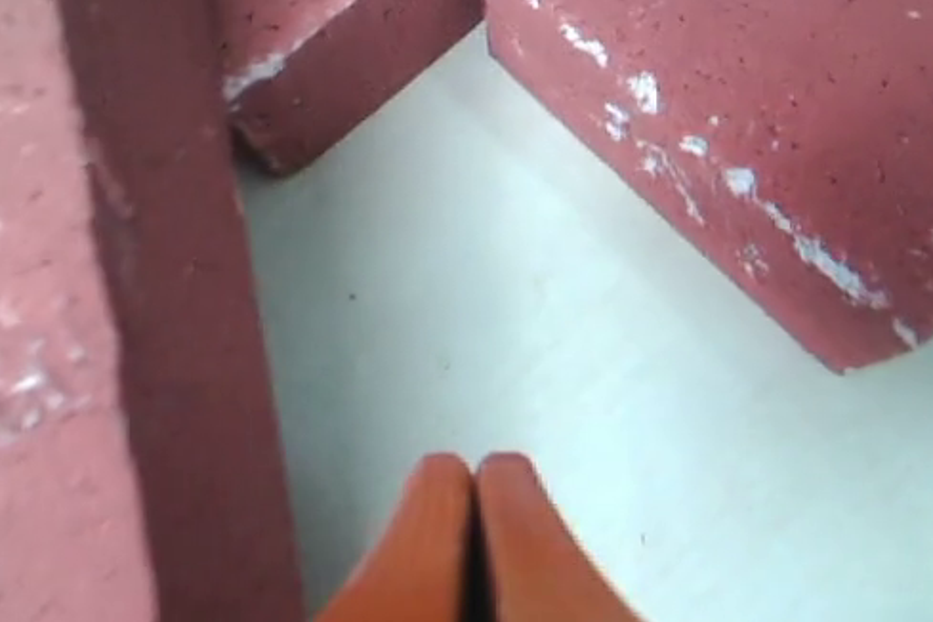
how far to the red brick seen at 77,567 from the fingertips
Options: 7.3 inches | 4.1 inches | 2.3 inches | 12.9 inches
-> 2.3 inches
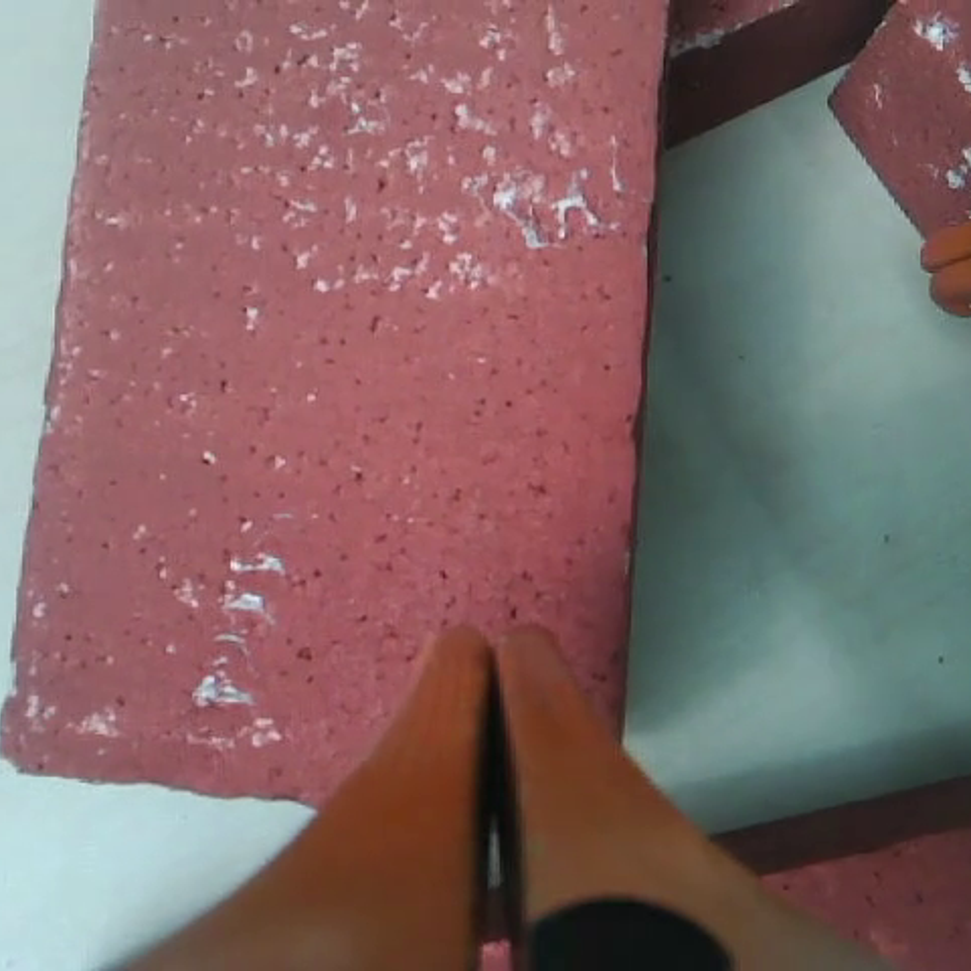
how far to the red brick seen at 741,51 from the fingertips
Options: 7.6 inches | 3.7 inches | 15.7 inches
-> 7.6 inches
